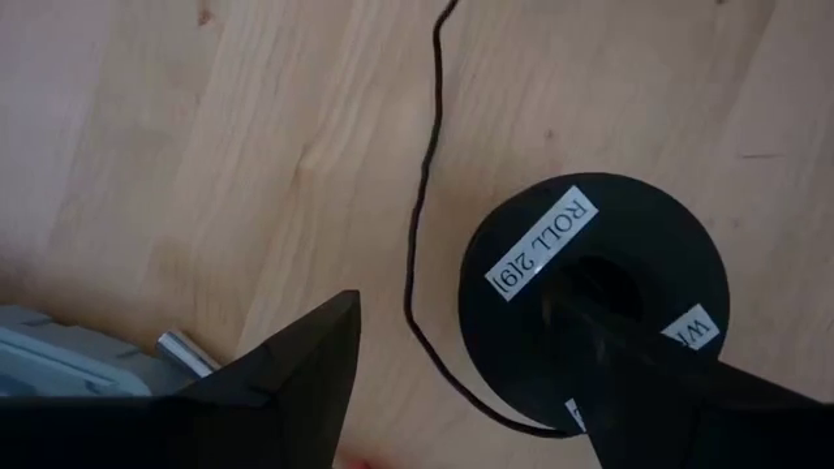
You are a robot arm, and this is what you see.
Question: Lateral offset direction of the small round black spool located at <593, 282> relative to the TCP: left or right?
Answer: right

